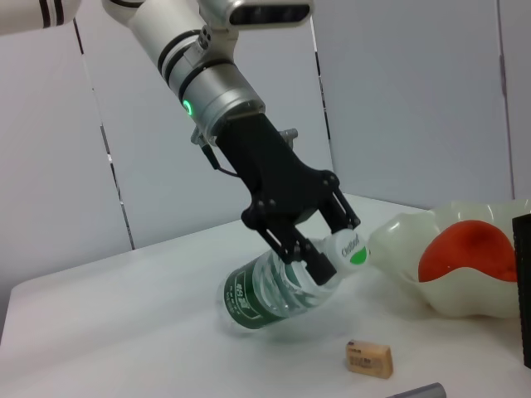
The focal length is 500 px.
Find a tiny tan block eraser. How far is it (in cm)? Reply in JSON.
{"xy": [367, 358], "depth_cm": 37.2}
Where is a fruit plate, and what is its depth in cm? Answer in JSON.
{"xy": [465, 292], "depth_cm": 40.2}
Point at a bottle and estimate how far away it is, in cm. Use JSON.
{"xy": [266, 292], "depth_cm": 41.3}
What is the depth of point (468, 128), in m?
0.664
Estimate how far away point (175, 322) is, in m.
0.539
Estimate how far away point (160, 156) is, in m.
0.864
